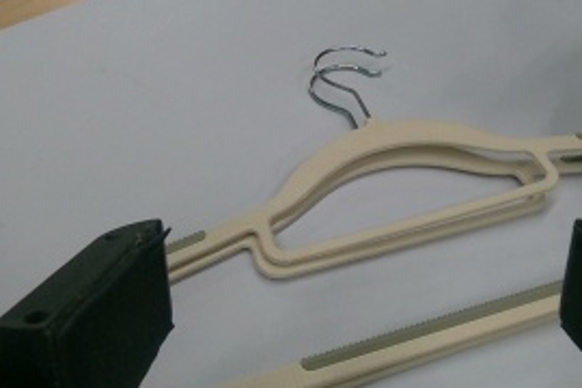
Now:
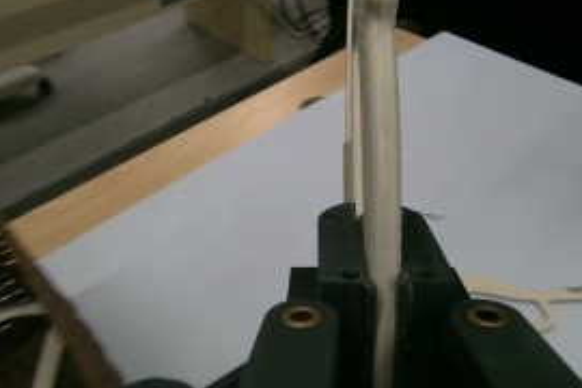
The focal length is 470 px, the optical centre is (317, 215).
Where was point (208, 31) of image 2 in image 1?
out of view
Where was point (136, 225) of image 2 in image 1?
out of view
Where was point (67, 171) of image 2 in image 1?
out of view
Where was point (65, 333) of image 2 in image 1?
out of view
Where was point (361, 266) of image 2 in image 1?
on the gripper
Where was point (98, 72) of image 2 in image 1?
out of view
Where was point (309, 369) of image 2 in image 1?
on the gripper
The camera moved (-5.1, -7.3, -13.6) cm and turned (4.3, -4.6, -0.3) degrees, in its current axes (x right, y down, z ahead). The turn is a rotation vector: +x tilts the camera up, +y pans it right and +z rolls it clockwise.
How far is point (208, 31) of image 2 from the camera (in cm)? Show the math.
Match in image 1: out of view, so can't triangulate
Depth ~ 204.5 cm
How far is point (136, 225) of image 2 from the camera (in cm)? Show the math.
Match in image 1: out of view, so can't triangulate
Depth ~ 46.3 cm
